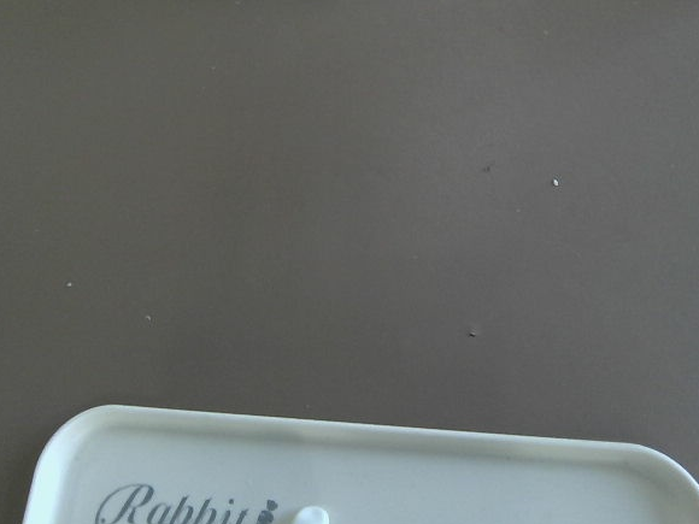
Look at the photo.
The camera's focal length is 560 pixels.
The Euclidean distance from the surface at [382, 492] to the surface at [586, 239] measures 16.6 centimetres.
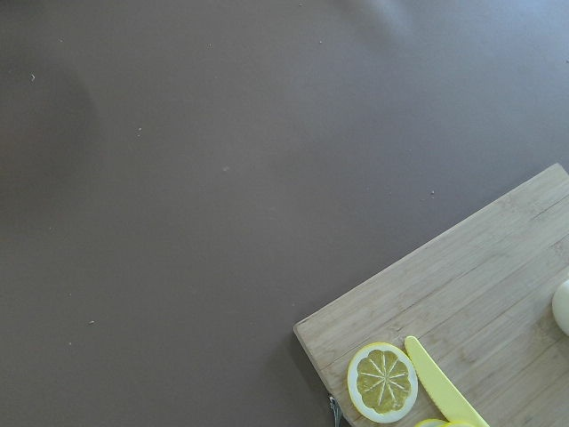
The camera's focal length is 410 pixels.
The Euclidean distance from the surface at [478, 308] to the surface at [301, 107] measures 26.0 centimetres.
